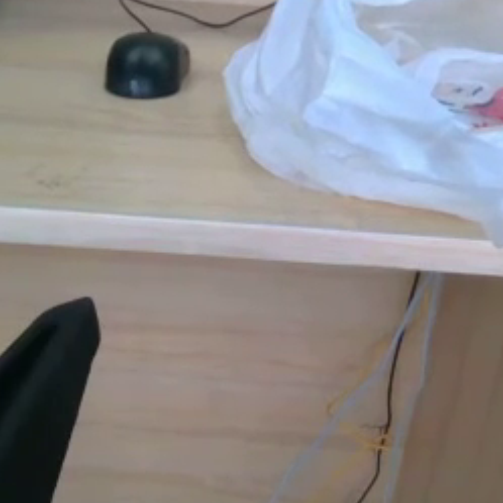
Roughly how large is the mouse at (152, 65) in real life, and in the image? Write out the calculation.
Physical size ≈ 5.6 cm
Edge pixels: (108, 65), (188, 65)
Size in pixels = 188 - 108 = 80 px
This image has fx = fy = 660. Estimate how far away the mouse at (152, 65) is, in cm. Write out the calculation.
Depth = focal length * physical size / size in pixels = 660 * 5.6 / 80 = 46.2 cm
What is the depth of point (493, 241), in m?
0.267
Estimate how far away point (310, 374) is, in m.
0.961
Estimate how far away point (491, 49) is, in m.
0.471
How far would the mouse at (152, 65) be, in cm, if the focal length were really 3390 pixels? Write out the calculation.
Depth = focal length * physical size / size in pixels = 3390 * 5.6 / 80 = 237.3 cm
